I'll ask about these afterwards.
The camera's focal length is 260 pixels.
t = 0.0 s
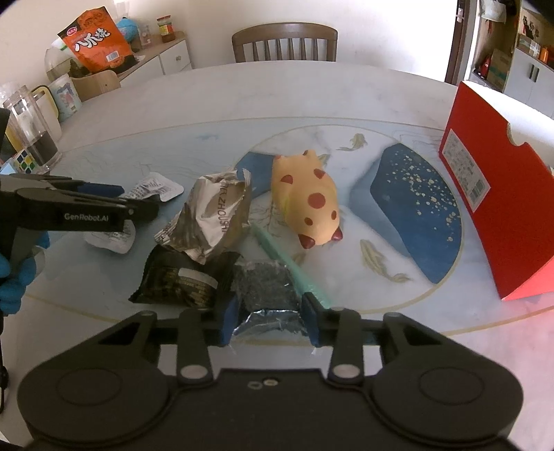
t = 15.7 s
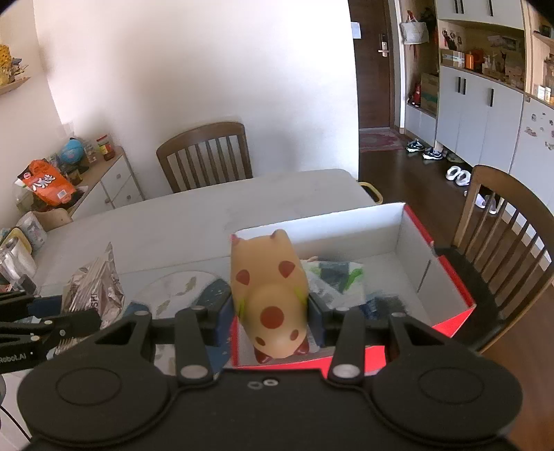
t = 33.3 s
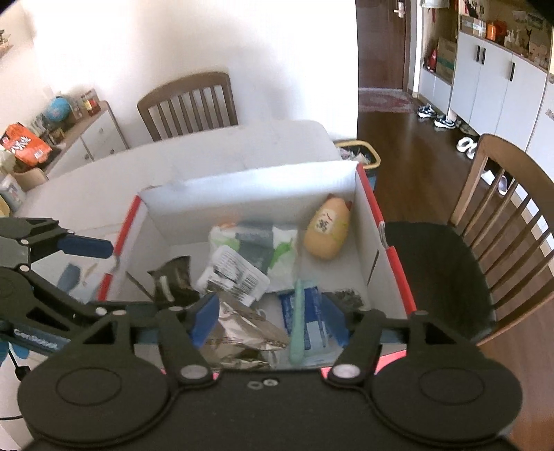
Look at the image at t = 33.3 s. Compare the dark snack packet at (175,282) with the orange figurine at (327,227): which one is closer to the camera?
dark snack packet
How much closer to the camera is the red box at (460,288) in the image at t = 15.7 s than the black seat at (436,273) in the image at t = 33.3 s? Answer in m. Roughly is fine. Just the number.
0.37
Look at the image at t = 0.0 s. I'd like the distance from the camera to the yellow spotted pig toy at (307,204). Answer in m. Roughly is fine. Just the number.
0.17
